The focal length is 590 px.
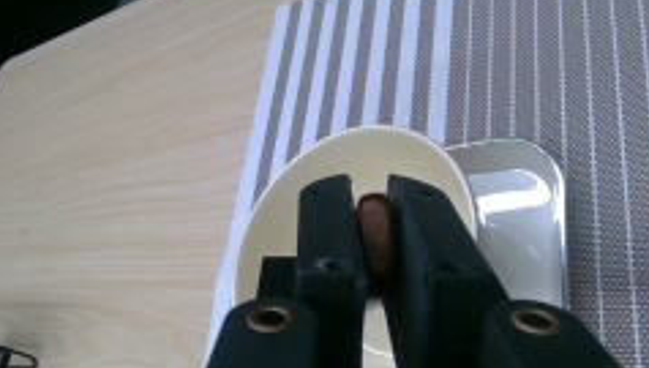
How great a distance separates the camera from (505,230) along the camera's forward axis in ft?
0.941

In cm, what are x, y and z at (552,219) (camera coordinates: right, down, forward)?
(10.5, 1.6, 27.6)

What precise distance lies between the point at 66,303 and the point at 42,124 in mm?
249

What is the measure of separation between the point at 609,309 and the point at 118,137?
425 mm

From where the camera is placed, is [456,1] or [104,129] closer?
[456,1]

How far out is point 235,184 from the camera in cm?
41.5

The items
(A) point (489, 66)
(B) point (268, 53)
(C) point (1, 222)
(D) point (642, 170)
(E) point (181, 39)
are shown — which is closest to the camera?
(D) point (642, 170)

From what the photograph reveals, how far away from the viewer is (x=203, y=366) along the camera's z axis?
363 mm

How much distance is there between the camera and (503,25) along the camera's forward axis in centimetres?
34.4

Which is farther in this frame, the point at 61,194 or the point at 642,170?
the point at 61,194

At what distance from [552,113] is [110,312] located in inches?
13.01

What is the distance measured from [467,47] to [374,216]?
0.886 ft

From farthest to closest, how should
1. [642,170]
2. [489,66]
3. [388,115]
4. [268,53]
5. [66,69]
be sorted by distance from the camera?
[66,69] > [268,53] > [388,115] > [489,66] > [642,170]

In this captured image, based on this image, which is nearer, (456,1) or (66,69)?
(456,1)

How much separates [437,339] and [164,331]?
349 millimetres

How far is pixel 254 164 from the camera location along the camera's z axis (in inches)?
16.29

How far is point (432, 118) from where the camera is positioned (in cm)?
34.4

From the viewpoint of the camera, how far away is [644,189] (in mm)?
263

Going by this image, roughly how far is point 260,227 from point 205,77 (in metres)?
0.237

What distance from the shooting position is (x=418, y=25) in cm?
38.1

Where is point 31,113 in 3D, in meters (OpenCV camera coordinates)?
(-0.335, -0.081, 0.665)

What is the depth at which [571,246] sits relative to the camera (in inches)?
10.64

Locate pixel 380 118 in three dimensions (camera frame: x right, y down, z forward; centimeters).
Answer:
(3.4, -4.0, 36.6)
